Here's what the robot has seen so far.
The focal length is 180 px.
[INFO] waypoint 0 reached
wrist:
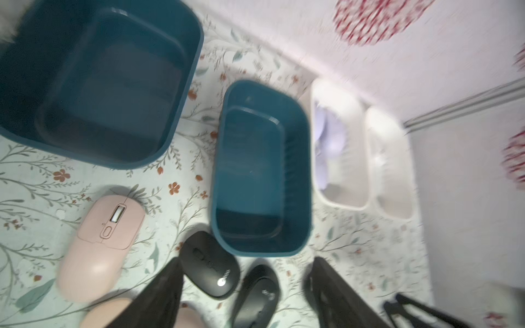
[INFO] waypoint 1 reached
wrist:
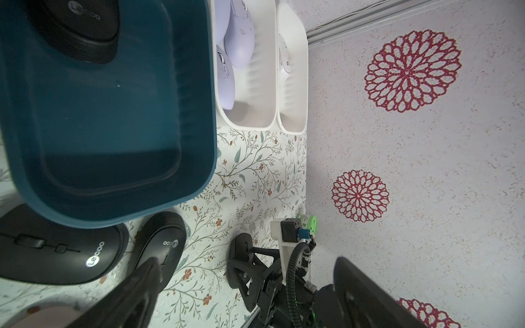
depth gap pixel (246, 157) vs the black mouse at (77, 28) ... 23.4 cm
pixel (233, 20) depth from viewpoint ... 30.1 cm
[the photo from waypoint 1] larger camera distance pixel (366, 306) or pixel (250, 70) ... pixel (250, 70)
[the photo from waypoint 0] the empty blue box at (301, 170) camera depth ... 32.5 cm
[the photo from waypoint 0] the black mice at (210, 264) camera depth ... 24.6 cm
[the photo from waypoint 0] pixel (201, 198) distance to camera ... 28.5 cm
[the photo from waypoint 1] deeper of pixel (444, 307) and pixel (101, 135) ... pixel (444, 307)
